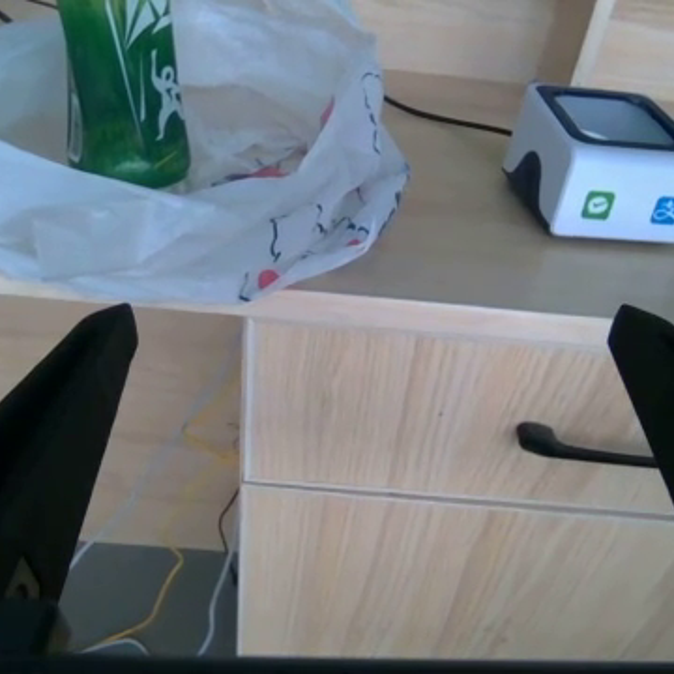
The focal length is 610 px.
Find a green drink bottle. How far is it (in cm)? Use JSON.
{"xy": [128, 131], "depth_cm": 32.8}
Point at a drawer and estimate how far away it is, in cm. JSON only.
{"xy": [384, 410], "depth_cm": 36.6}
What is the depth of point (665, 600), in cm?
49.1
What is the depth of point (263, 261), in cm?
26.2
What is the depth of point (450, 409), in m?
0.36
